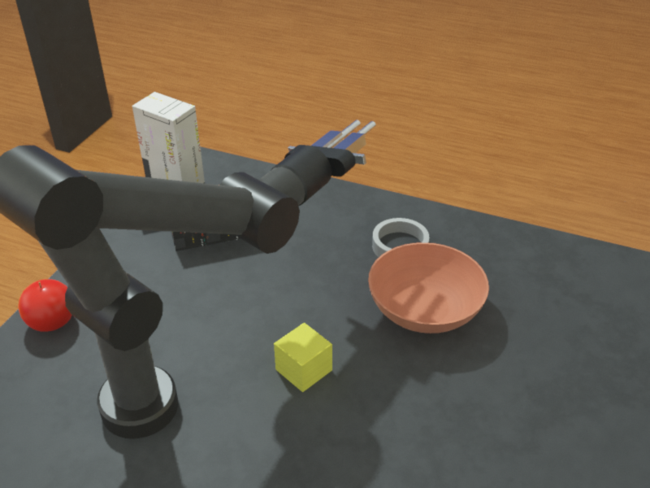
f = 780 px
Which is the more faraway one, the box at (x=168, y=138) or the spot at pixel (x=135, y=420)?
The box at (x=168, y=138)
How much distance separates the camera from the spot at pixel (x=388, y=34)?
~3.49m
The spot at pixel (x=32, y=285) vs the spot at pixel (x=607, y=190): is the first one nearer the camera? (yes/no)
Yes
